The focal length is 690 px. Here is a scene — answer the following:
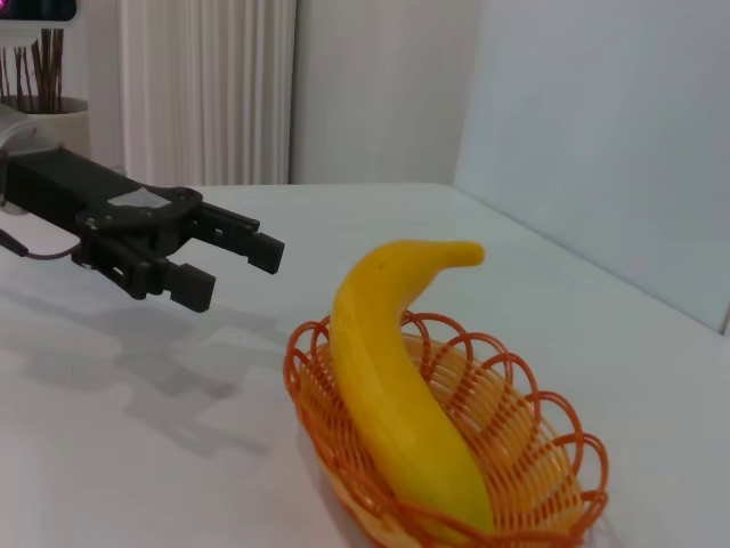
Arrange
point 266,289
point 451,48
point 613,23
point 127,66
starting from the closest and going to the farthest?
point 266,289 → point 613,23 → point 451,48 → point 127,66

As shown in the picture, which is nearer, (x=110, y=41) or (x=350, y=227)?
(x=350, y=227)

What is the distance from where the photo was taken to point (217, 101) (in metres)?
1.82

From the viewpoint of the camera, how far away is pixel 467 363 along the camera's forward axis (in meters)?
0.36

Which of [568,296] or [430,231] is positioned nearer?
[568,296]

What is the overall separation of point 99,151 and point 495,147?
1453 mm

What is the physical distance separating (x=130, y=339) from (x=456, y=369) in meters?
0.20

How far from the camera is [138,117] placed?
1.75 meters

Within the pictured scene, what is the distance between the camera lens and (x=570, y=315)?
513 mm

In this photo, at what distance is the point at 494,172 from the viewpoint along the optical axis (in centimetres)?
76.0

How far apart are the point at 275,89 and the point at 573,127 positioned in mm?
1356

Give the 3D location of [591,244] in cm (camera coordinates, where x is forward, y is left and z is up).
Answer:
(62.7, -19.8, 2.8)

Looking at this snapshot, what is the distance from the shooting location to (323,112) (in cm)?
164.7

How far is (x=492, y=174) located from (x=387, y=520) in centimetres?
57.5

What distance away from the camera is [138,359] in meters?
0.40

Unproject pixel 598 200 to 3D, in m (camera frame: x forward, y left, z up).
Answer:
(0.616, -0.200, 0.067)

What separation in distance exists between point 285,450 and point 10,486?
0.382ft

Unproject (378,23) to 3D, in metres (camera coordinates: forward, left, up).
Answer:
(1.316, -0.011, 0.477)

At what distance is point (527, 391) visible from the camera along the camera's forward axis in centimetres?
40.3

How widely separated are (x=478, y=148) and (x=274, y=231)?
11.24 inches

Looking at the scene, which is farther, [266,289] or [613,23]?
[613,23]

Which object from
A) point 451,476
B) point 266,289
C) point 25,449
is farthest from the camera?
point 266,289

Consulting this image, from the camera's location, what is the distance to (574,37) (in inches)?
24.93
